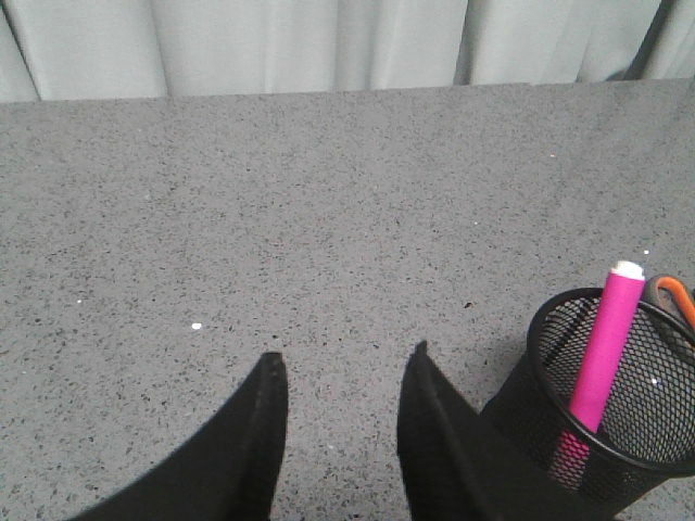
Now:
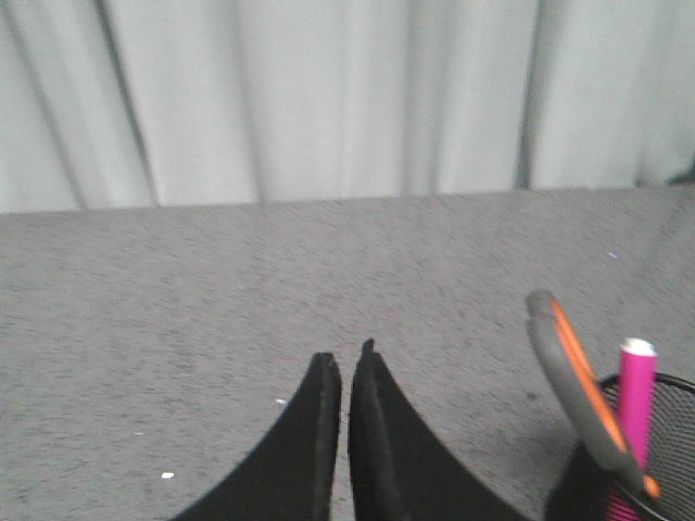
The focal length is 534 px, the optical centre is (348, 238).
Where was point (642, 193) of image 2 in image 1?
[583, 90]
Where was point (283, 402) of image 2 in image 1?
[201, 328]
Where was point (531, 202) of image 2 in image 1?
[471, 99]
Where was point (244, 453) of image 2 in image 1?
[156, 385]
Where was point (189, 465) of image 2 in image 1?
[88, 404]
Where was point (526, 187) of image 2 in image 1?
[466, 82]
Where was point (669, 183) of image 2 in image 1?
[610, 80]
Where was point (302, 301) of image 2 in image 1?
[220, 212]
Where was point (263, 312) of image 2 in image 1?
[174, 225]
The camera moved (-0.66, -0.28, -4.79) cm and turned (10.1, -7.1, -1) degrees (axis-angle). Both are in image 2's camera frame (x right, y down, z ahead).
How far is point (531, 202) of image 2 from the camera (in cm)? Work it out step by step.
Same point in image 1: (471, 99)
Lens distortion: small
Corrected for the turn = (471, 99) rotated by (-10.1, 7.1, 1) degrees = (540, 196)
Parallax in x = 540 - 531 = 9 px, too small to triangulate
Estimated depth: about 59.4 cm
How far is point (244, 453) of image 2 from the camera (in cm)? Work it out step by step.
Same point in image 1: (156, 385)
Lens distortion: small
Corrected for the turn = (156, 385) rotated by (-10.1, 7.1, 1) degrees = (215, 482)
Parallax in x = 215 - 244 = -29 px
Pixels from centre = 215 - 348 = -133 px
Depth = (focal length * move right - pixels from centre * move ahead) / parallax = (534 * (-0.66) - (-133) * (-4.79)) / (-29) = (-352.44 - 637.07) / (-29) = -989.51 / (-29) = 34.1 cm
